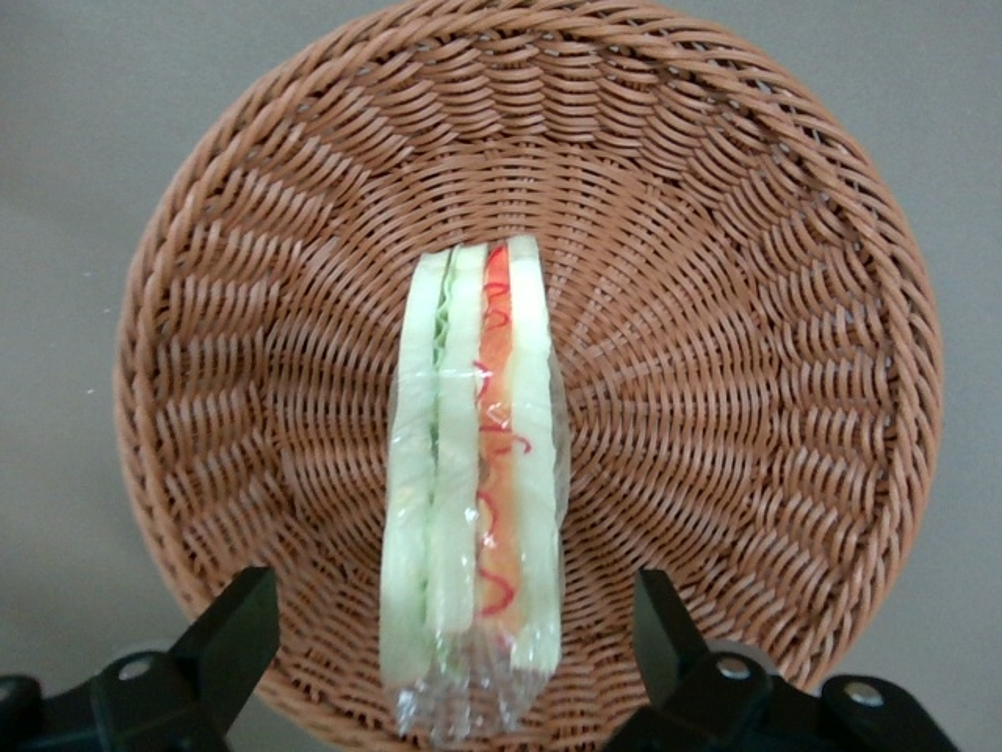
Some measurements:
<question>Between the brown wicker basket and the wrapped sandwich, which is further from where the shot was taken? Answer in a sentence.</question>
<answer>Given the wrapped sandwich and the brown wicker basket, the farther one from the lens is the brown wicker basket.</answer>
